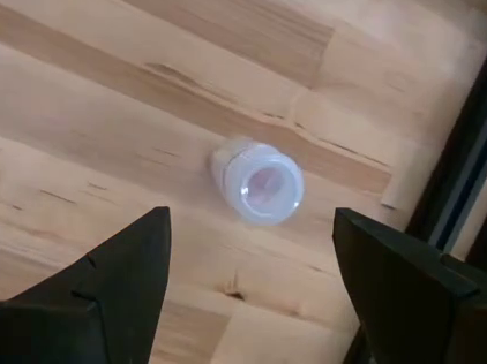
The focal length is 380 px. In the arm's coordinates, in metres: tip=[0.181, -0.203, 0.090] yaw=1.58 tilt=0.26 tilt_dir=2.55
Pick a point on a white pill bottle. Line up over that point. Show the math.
White pill bottle: pixel (257, 183)
Spot straight below the gripper: (213, 164)
Gap right in the picture ≈ 0.013 m
Gap up in the picture ≈ -0.001 m
Picture right, in the arm's axes = (cos(yaw), sin(yaw)) = (cos(1.58), sin(1.58)) = (-0.009, 1.000)
Picture up, in the arm's axes = (-sin(yaw), cos(yaw)) = (-1.000, -0.009)
Move = gap right × picture right + gap up × picture up = 0.013 × (-0.009, 1.000) + (-0.001) × (-1.000, -0.009) = (0.001, 0.013) m
Goal = tip + move = (0.181, -0.203) + (0.001, 0.013) = (0.182, -0.190) m
Length of the move = √(0.001² + 0.013²) = 0.013 m
Lined up before the move (within 0.02 m)? 0.013 < 0.02, so yes
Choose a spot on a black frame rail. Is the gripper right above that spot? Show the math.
Black frame rail: pixel (471, 159)
Spot straight below the gripper: (213, 164)
Gap right in the picture ≈ 0.155 m
Gap up in the picture ≈ 0.001 m
Picture right, in the arm's axes = (cos(yaw), sin(yaw)) = (cos(1.58), sin(1.58)) = (-0.009, 1.000)
Picture up, in the arm's axes = (-sin(yaw), cos(yaw)) = (-1.000, -0.009)
Move = gap right × picture right + gap up × picture up = 0.155 × (-0.009, 1.000) + 0.001 × (-1.000, -0.009) = (-0.002, 0.155) m
Goal = tip + move = (0.181, -0.203) + (-0.002, 0.155) = (0.179, -0.048) m
Length of the move = √((-0.002)² + 0.155²) = 0.155 m
Lined up (within 0.02 m)? 0.155 ≥ 0.02, so no
